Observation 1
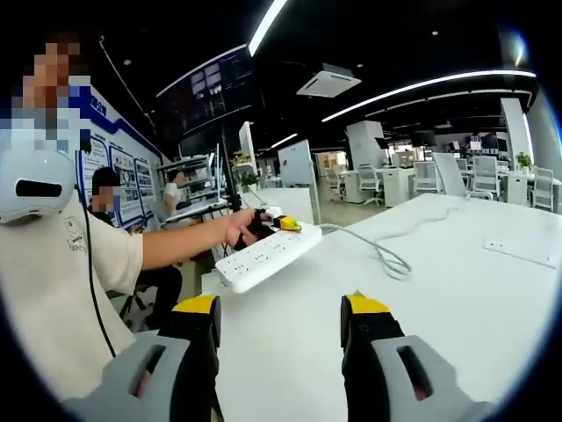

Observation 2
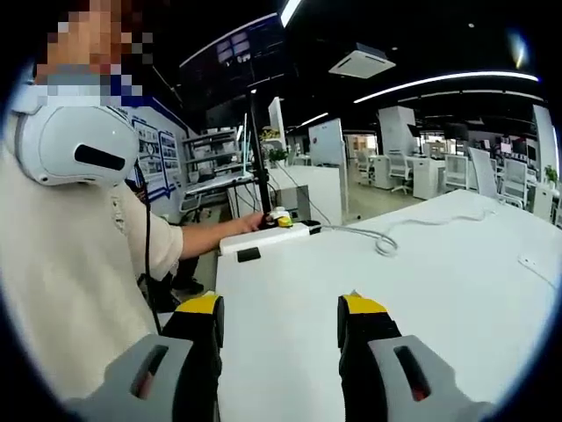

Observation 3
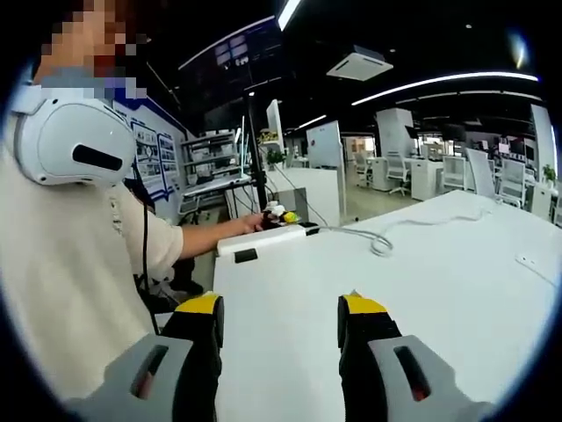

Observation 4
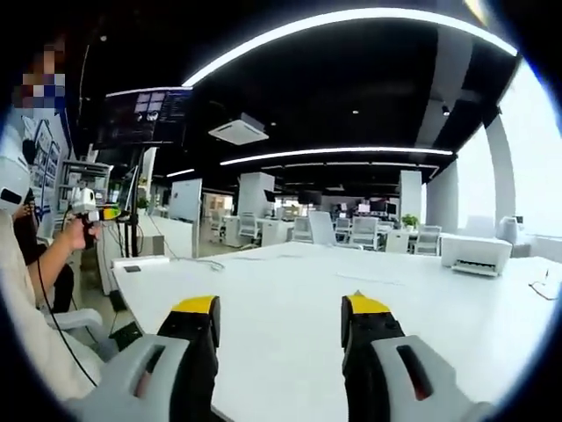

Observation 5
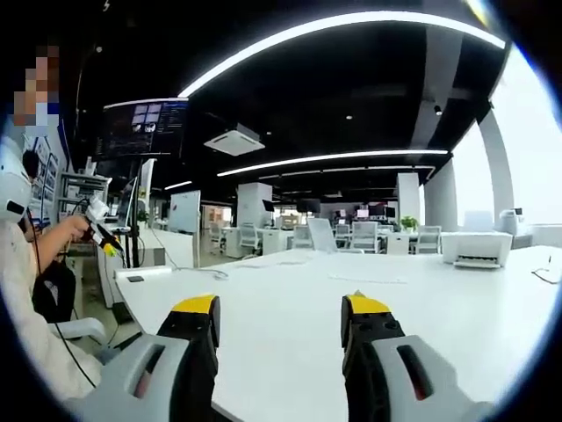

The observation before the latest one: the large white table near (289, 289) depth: 47 centimetres
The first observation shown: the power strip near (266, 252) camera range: 32 centimetres
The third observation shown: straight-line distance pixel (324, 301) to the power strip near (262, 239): 24 centimetres
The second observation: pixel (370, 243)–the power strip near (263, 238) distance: 25 centimetres
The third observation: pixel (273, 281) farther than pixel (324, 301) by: 6 centimetres
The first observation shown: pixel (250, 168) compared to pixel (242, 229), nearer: pixel (242, 229)
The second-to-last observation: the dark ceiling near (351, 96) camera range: 230 centimetres
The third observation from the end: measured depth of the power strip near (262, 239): 45 centimetres
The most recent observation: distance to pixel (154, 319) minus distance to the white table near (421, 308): -4 centimetres
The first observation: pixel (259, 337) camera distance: 22 centimetres
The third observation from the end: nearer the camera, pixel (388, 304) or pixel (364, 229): pixel (388, 304)
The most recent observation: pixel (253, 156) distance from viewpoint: 465 centimetres
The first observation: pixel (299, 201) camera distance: 212 centimetres
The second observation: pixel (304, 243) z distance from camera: 43 centimetres
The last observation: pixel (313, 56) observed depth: 159 centimetres
